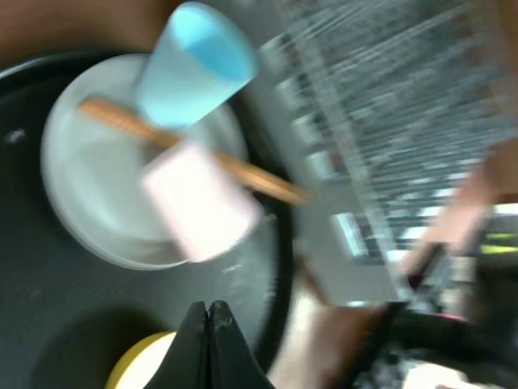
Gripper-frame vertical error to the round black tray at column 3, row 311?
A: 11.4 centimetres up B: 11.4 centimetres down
B
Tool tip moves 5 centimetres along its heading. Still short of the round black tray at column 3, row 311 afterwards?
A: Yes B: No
A
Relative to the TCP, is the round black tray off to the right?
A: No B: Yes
A
